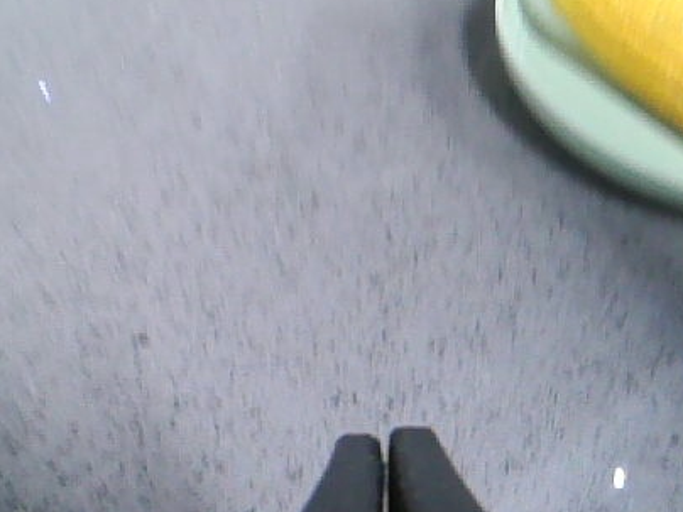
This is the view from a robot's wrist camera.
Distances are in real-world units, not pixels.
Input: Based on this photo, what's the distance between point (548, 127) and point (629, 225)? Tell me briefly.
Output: The straight-line distance between point (548, 127) and point (629, 225) is 54mm.
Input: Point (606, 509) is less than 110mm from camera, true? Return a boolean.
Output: false
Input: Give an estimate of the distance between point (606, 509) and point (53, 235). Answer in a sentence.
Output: The segment joining point (606, 509) and point (53, 235) has a length of 205mm.
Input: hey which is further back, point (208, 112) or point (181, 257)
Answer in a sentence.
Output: Out of point (208, 112) and point (181, 257), the one further from the camera is point (208, 112).
